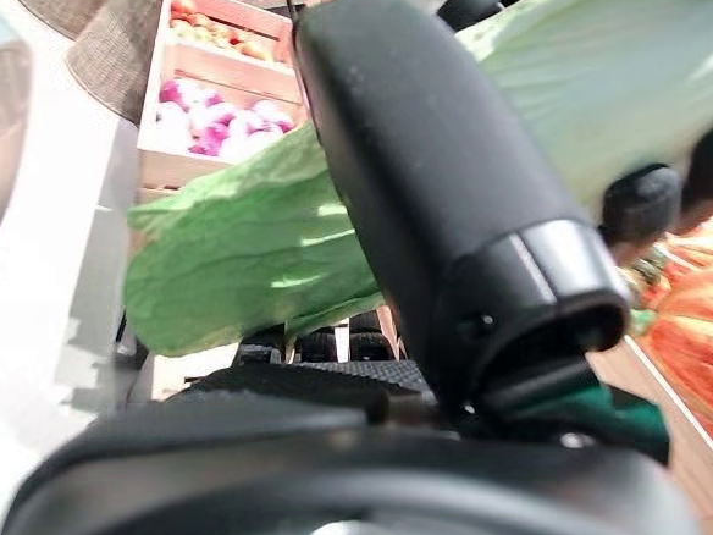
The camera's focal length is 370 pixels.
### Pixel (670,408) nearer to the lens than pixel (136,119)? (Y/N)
Y

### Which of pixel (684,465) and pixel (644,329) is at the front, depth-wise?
pixel (684,465)

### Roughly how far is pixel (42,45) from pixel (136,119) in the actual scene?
about 43.8 cm

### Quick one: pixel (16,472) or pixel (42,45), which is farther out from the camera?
pixel (42,45)

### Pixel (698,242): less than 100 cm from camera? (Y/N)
Y

